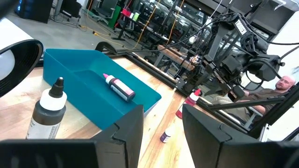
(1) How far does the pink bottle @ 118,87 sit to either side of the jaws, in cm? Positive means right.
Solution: -10.2
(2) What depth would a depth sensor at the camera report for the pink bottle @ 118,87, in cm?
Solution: 43.3
